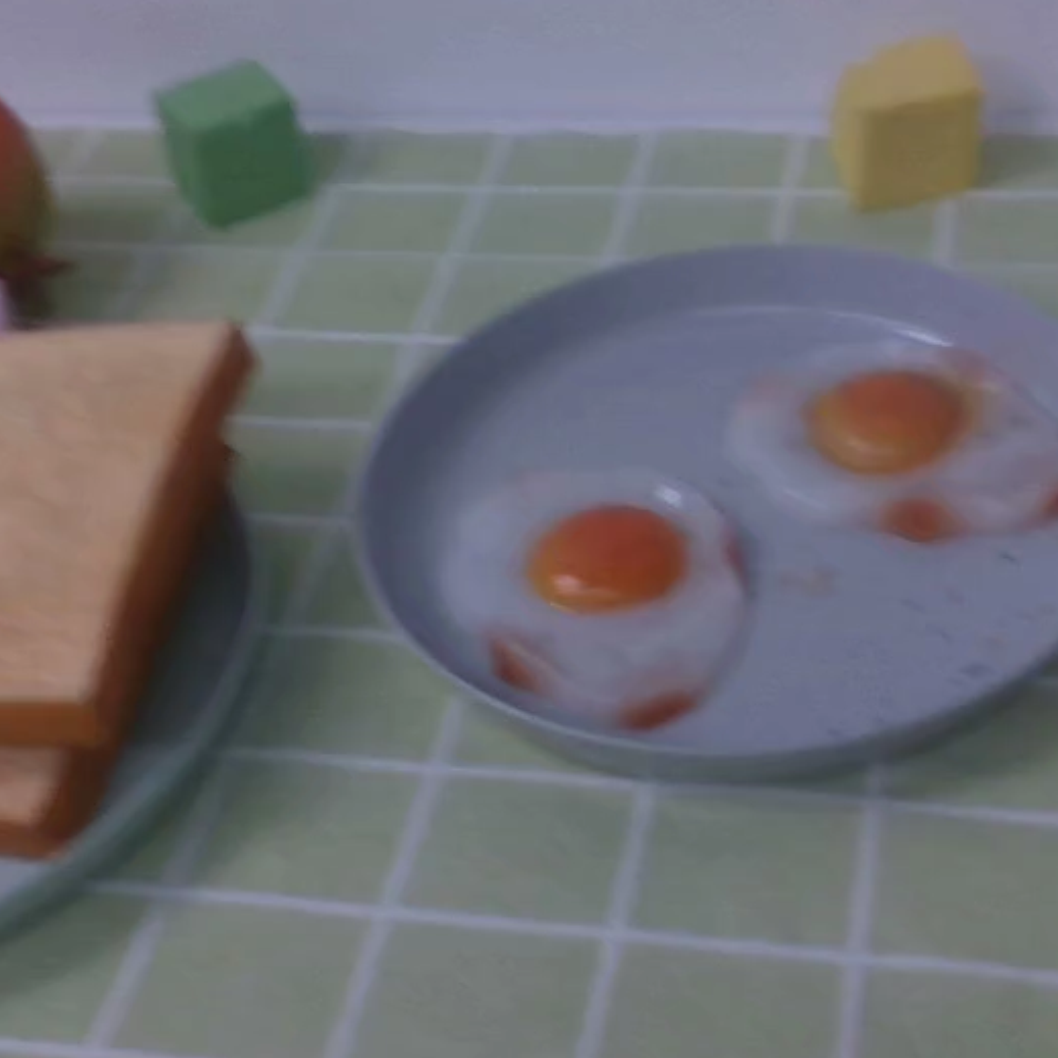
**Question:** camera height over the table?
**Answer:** ~11.8 in

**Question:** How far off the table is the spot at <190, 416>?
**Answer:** ~2.2 in

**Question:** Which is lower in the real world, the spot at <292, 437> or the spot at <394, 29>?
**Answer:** The spot at <292, 437>

